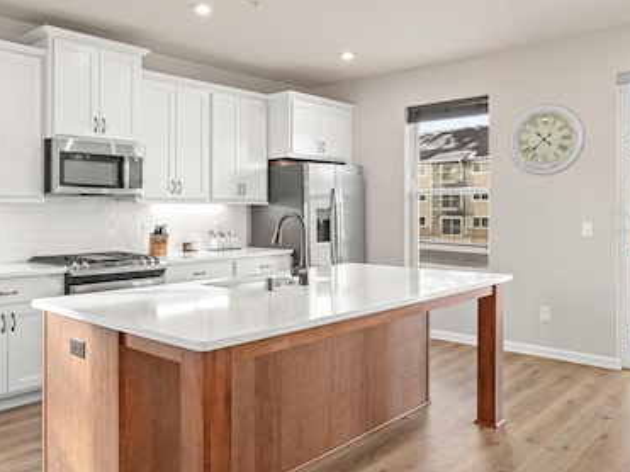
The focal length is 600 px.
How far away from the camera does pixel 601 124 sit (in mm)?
4844

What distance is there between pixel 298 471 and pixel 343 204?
3350 mm

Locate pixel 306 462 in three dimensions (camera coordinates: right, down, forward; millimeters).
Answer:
(-45, 1077, 2843)

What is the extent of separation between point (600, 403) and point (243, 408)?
2.58 meters

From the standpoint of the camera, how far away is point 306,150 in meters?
5.78

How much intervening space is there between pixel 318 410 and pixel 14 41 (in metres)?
3.29

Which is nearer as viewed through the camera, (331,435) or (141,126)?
(331,435)

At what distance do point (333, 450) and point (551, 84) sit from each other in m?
3.60

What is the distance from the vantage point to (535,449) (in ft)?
10.4

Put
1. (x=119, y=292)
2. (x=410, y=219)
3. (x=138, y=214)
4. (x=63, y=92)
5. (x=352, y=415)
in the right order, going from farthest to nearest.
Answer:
(x=410, y=219)
(x=138, y=214)
(x=63, y=92)
(x=352, y=415)
(x=119, y=292)

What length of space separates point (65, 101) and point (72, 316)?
2360mm

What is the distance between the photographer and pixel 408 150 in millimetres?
5989

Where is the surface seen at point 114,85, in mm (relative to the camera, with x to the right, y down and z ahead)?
(-1475, -1104, 4295)

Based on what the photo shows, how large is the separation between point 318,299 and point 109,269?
2.02 meters

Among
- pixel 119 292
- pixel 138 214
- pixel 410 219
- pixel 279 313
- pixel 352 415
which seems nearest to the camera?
pixel 279 313

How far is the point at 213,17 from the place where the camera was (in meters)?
4.24

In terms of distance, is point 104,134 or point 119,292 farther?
point 104,134

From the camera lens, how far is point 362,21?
4.38 meters

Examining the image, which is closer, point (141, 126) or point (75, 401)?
point (75, 401)

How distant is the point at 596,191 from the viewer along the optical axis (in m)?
4.88

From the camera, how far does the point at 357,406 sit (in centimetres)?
317

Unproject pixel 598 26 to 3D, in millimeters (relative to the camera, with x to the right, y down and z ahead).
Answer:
(2101, -1564, 4654)

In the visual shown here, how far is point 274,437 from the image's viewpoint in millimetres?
2652
